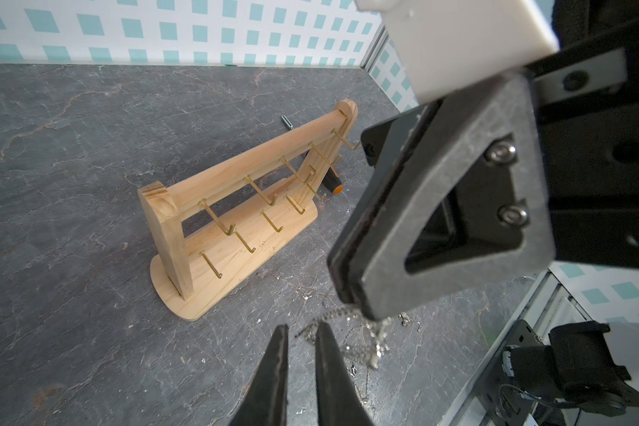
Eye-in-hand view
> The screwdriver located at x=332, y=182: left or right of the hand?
For the screwdriver located at x=332, y=182, it's right.
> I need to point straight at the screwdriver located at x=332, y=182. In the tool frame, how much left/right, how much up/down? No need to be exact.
It's 6 centimeters to the right and 7 centimeters down.
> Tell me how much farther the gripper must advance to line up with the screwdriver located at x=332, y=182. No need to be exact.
34 centimeters or so.
